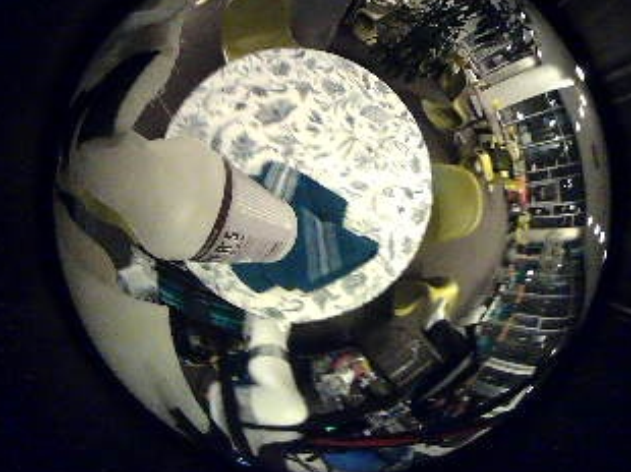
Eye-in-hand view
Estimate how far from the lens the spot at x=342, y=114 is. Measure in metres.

The camera is 0.372 metres from the spot at x=342, y=114.

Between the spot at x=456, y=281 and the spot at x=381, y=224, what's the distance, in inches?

Approximately 100.9 inches.

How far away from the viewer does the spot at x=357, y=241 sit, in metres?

The depth is 0.335 metres.

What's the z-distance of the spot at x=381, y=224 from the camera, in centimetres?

It's about 45.2 centimetres away.

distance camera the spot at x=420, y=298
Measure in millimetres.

It's roughly 1415 millimetres from the lens.

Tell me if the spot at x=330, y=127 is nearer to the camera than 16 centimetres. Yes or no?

no

